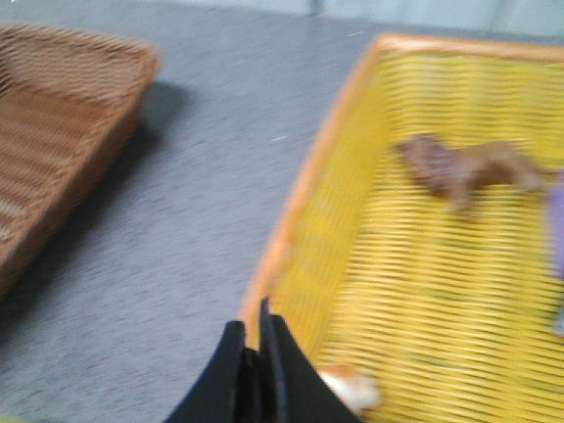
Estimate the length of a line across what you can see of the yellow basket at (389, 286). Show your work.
True span ~ 19.9 cm
Opposite edges: (266, 252), (547, 252)
Span in pixels = 547 - 266 = 281 px
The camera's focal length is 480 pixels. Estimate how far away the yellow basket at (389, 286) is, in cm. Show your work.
Distance from the camera = focal length * true span / span in pixels = 480 * 19.9 / 281 = 34.0 cm
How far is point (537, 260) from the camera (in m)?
0.337
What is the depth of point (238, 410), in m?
0.080
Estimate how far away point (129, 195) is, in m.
0.439
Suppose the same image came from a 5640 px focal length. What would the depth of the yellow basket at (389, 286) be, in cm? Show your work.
Distance from the camera = focal length * true span / span in pixels = 5640 * 19.9 / 281 = 399.4 cm
